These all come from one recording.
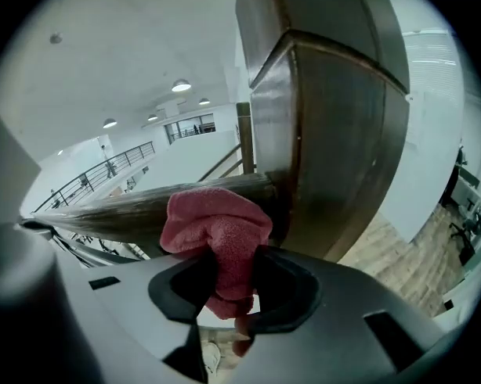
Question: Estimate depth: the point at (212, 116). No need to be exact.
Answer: ~6.6 metres

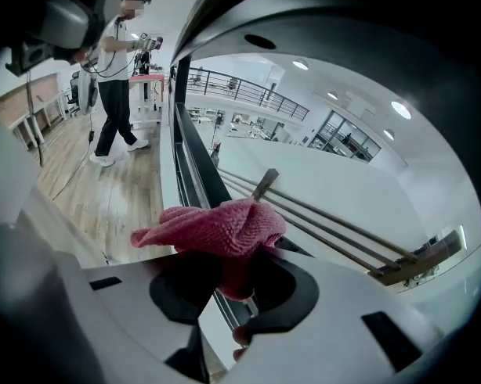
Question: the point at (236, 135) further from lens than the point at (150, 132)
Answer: Yes

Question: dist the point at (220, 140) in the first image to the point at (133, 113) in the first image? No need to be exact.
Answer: ~7.7 metres

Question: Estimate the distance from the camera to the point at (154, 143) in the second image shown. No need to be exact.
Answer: ~1.4 metres

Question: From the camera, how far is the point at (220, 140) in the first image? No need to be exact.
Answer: ~1.5 metres

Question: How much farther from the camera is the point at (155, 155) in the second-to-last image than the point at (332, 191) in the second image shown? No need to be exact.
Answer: 5.9 metres

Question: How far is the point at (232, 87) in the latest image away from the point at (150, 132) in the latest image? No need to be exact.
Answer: ~4.3 metres

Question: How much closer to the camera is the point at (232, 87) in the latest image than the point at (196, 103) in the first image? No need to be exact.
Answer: 1.6 metres

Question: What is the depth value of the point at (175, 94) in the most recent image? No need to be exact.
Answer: ~0.3 metres

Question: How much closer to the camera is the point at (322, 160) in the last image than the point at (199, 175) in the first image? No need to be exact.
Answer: 0.4 metres

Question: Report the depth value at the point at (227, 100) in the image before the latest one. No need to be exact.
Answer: ~5.8 metres

